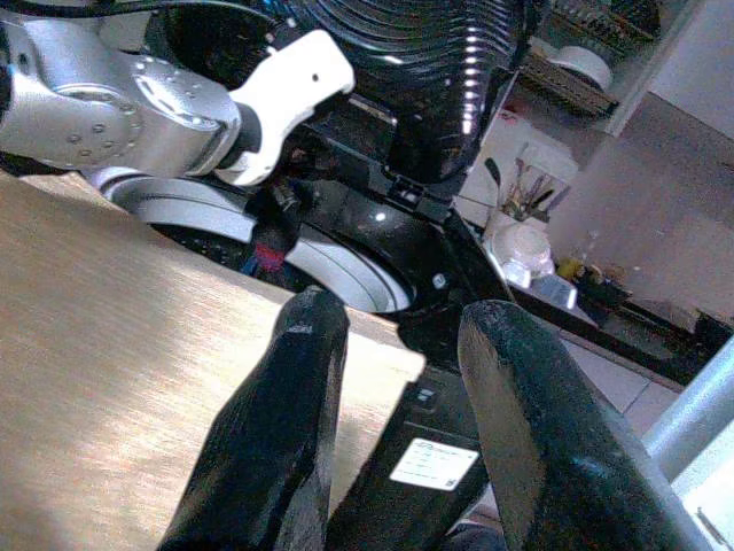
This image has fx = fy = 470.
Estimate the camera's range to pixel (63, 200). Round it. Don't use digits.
Ten inches

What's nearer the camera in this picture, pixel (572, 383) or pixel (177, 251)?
Pixel (572, 383)

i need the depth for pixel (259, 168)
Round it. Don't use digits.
Twelve inches

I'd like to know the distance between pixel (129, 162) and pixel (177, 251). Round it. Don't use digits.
Three inches

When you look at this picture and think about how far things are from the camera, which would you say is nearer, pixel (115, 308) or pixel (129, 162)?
Pixel (129, 162)

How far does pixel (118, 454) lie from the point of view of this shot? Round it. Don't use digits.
Thirteen inches

